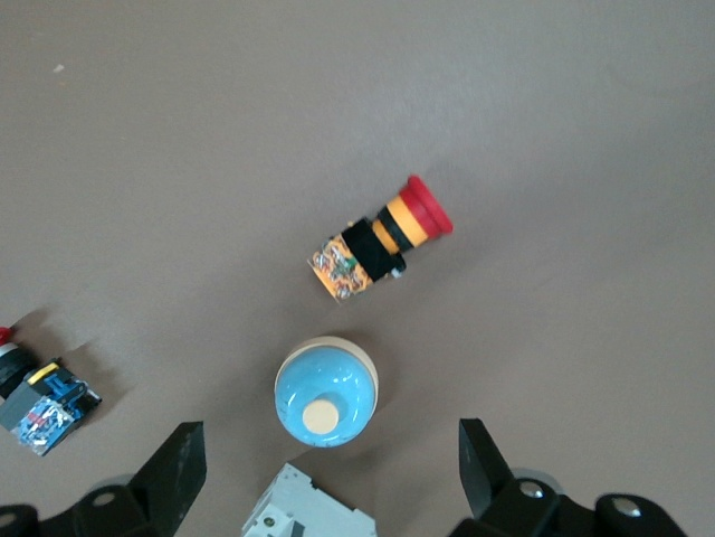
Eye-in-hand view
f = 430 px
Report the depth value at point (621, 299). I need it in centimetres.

About 26.0 centimetres

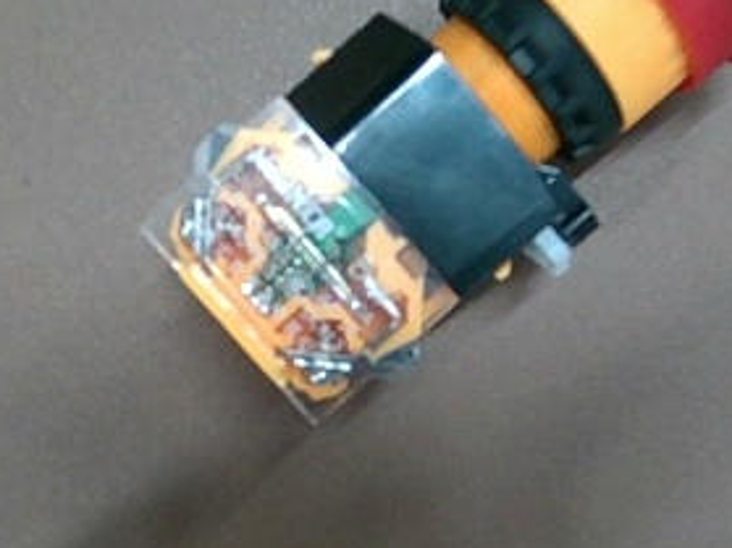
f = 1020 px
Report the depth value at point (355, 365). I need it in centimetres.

About 12.3 centimetres

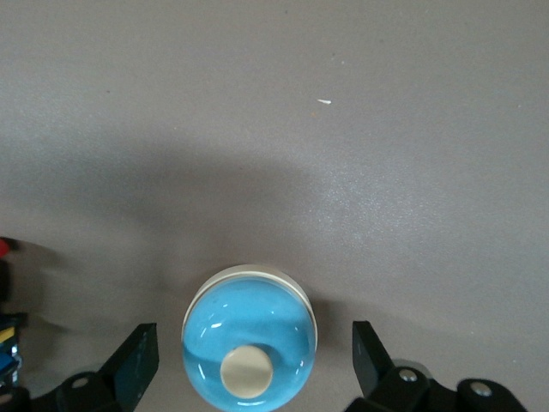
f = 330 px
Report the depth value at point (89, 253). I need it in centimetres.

About 16.1 centimetres

